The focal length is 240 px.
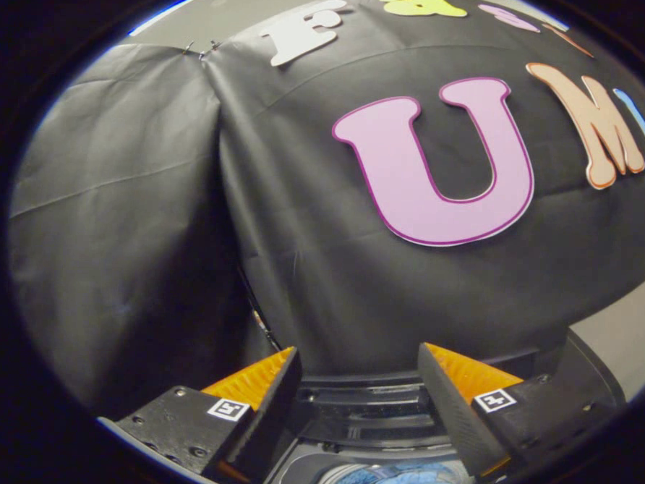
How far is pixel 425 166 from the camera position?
11.96 inches

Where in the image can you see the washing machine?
[362, 414]

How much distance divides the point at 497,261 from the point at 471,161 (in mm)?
175

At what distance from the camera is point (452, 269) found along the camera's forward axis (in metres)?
0.309

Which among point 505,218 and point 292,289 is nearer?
point 505,218

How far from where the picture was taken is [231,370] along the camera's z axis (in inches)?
14.00

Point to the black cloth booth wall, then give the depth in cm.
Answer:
[326,255], 37.9 cm

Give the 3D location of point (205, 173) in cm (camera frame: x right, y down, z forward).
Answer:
(-20.7, -13.6, 36.2)

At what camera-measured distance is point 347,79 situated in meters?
0.313

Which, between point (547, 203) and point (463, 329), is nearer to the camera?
point (547, 203)

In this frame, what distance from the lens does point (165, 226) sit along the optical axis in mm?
296

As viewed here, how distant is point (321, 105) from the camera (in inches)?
13.44

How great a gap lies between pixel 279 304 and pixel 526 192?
45.8 centimetres

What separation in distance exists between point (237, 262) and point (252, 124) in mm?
289

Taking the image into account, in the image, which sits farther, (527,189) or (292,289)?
(292,289)

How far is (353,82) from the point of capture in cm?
31.0

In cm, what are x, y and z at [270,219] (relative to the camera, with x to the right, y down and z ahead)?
(-8.8, -4.3, 38.9)

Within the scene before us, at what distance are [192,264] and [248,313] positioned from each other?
159 mm

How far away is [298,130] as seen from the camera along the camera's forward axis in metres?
0.362
